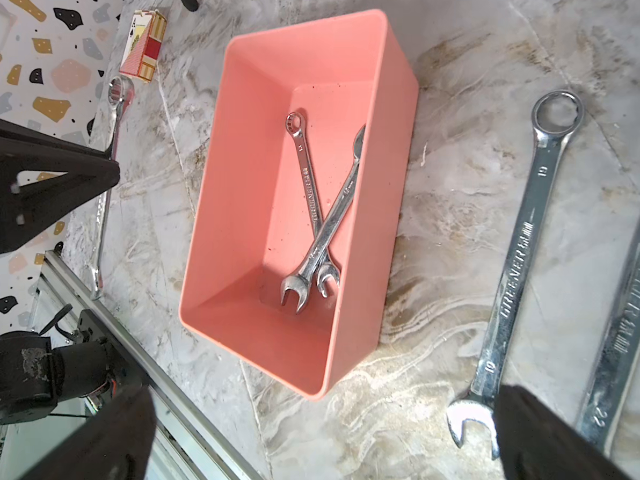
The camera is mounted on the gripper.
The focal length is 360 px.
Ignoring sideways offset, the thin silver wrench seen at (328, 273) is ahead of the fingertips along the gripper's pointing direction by 19.4 cm.
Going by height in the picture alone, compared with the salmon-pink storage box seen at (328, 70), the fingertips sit lower.
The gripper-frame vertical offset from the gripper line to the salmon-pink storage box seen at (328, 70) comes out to 4.1 cm up.
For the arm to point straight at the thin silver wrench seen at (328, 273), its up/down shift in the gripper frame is 10.8 cm down.
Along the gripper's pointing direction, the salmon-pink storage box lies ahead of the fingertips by 26.9 cm.
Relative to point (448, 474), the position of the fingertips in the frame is higher.
